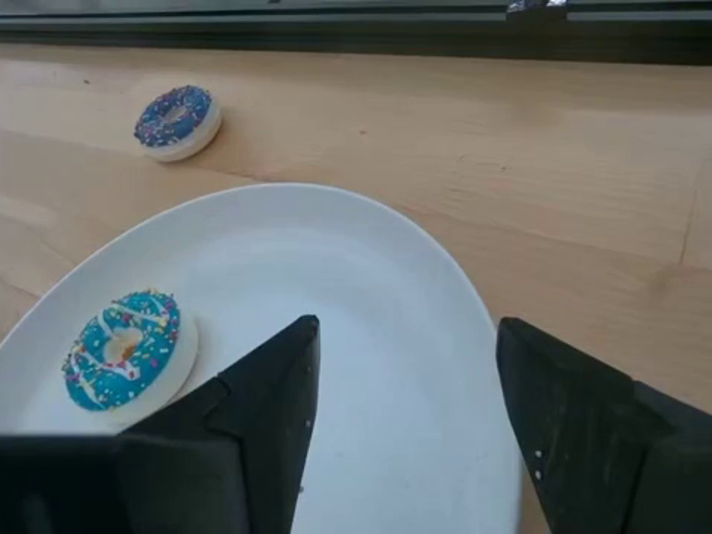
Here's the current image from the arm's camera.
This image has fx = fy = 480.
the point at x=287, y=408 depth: 76 millimeters
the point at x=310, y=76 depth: 276 millimeters
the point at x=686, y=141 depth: 175 millimeters
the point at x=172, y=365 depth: 169 millimeters
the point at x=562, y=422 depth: 78 millimeters
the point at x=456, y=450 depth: 130 millimeters
